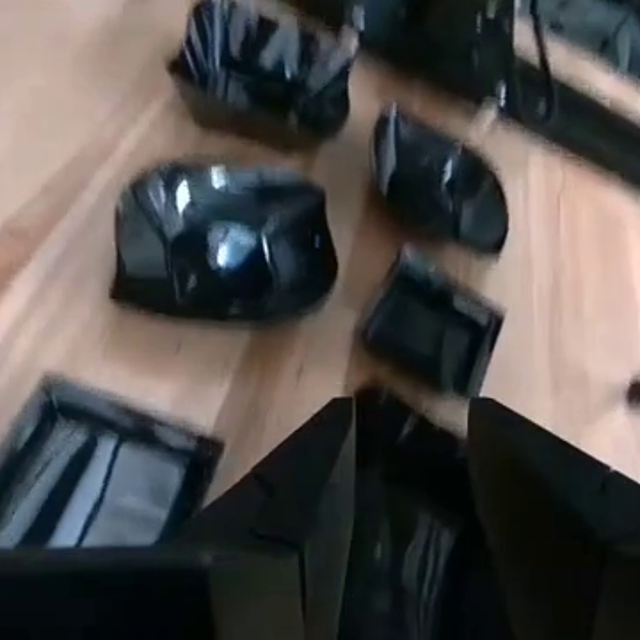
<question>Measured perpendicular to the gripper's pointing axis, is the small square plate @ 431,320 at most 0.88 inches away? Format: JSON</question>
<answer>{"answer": false}</answer>
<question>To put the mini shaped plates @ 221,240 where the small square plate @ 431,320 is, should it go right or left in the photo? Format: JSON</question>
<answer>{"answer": "right"}</answer>
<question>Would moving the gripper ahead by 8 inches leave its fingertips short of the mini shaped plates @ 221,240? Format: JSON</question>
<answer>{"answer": false}</answer>
